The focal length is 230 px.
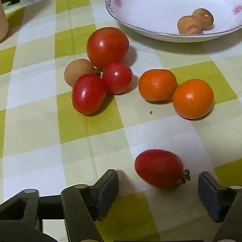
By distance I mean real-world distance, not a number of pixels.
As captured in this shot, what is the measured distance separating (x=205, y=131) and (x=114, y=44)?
0.116 meters

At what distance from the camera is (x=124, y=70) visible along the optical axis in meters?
0.207

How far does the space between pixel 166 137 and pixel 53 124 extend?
3.93 inches

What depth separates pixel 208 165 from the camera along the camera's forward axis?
0.169 metres

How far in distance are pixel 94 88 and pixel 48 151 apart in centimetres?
6.5

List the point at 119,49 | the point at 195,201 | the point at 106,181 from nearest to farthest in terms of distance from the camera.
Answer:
the point at 106,181 → the point at 195,201 → the point at 119,49

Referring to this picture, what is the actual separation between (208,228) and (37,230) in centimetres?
12.0

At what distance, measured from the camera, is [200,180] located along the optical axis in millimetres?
133

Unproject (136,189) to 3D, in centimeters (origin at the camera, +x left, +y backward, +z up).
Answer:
(-1.0, -16.5, -5.0)

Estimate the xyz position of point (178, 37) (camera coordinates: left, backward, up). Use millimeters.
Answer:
(-53, -210, 81)

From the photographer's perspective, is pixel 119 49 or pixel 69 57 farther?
pixel 69 57

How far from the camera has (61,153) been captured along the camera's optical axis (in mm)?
188

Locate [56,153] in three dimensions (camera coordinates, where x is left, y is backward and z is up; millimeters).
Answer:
(55, -189, -26)

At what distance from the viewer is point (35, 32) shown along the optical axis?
29.9 cm

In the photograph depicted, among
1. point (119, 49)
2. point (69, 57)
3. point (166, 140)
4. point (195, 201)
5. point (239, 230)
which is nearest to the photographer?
point (239, 230)

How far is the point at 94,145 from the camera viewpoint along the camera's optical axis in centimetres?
19.0

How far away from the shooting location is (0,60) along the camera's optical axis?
0.892 feet

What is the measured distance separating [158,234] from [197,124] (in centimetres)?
9.7

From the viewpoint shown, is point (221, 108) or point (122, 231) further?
point (221, 108)

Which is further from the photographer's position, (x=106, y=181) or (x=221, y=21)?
(x=221, y=21)

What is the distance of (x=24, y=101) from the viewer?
22.5 centimetres

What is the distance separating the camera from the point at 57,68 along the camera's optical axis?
0.815 ft

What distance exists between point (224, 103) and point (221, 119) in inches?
0.77
